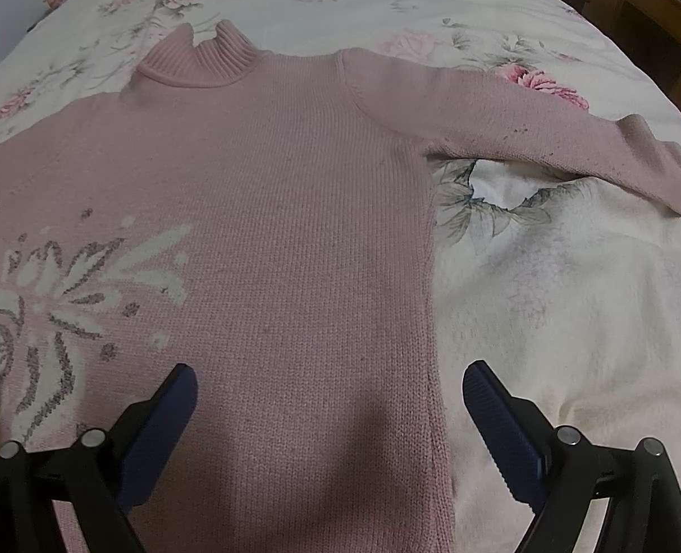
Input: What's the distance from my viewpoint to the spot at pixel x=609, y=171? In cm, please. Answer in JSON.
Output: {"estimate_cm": 22.5}
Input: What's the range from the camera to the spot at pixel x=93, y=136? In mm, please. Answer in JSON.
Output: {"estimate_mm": 288}
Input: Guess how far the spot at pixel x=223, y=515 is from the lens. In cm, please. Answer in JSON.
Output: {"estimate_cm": 13.5}
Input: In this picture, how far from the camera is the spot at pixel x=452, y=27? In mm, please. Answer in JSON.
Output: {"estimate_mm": 359}
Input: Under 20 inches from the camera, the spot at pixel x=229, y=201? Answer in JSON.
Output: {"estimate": true}
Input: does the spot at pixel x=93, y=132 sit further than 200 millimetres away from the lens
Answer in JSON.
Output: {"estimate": true}
